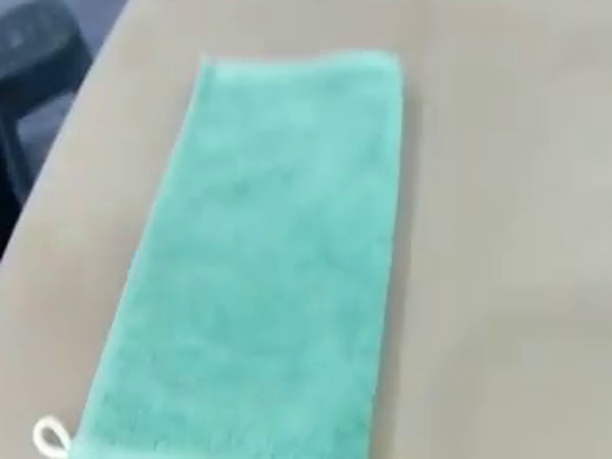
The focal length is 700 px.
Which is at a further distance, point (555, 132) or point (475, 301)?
point (555, 132)

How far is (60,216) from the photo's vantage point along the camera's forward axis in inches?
19.91

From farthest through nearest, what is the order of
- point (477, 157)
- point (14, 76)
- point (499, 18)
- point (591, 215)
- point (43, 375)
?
point (14, 76), point (499, 18), point (477, 157), point (591, 215), point (43, 375)

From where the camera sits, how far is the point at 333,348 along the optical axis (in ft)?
1.385

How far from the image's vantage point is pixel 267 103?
0.559 metres

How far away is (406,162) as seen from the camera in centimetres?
51.4

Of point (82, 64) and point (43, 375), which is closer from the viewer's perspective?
point (43, 375)

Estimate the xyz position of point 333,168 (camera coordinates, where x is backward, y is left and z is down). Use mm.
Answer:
(-511, -19, -45)

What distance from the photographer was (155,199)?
1.666 feet

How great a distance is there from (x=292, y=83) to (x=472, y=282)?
23.2cm

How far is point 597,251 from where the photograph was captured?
457mm

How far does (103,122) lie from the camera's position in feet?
1.853

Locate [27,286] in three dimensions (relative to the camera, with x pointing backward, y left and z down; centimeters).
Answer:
(-47.1, 19.8, 3.6)

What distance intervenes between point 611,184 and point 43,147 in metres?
1.628

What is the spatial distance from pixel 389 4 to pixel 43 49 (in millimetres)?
1028

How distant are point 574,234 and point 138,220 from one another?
0.310m

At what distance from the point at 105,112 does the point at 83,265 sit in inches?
6.08

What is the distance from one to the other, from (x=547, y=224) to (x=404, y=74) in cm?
18.5

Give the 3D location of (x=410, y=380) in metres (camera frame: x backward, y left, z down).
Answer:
(-0.408, -0.062, 0.090)

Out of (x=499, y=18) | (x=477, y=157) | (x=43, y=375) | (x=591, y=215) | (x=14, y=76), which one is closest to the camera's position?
(x=43, y=375)

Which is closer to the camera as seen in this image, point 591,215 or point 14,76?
point 591,215

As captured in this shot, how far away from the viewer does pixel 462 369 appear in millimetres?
411

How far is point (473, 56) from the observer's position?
0.585m
